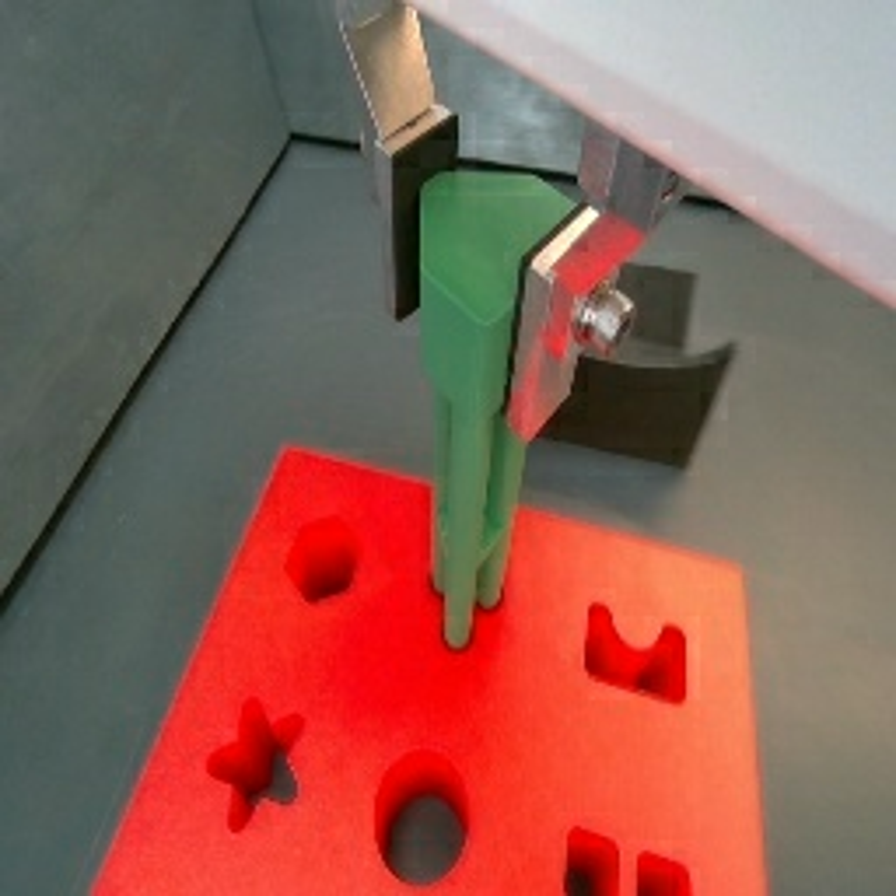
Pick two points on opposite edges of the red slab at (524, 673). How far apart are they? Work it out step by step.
True span ≈ 23.5 cm
Edge pixels: (187, 673), (747, 673)
Span in pixels = 747 - 187 = 560 px
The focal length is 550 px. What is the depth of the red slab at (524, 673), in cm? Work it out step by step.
Distance from the camera = focal length · true span / span in pixels = 550 · 23.5 / 560 = 23.1 cm
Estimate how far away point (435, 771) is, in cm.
22.7
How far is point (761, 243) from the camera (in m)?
0.452
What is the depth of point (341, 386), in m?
0.380
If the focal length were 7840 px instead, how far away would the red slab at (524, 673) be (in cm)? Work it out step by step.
Distance from the camera = focal length · true span / span in pixels = 7840 · 23.5 / 560 = 329.0 cm
